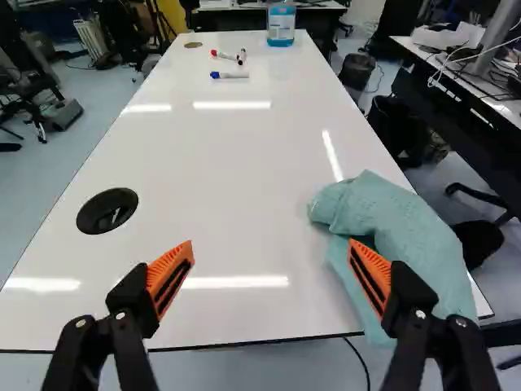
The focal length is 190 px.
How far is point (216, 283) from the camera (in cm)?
23.6
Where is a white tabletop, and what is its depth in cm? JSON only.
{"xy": [227, 162], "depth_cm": 36.9}
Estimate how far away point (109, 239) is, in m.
0.274
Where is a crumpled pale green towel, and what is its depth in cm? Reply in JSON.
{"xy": [400, 233], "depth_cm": 22.0}
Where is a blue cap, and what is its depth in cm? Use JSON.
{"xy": [215, 74], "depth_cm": 59.6}
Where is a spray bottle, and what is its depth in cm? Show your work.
Position in the image: (281, 24)
Opposite edges: (267, 25), (295, 25)
Size in pixels = 295 - 267 = 28 px
True size ≈ 10.5 cm
Distance from the camera = focal length * true size / size in pixels = 190 * 10.5 / 28 = 71.2 cm
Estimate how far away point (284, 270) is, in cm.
24.4
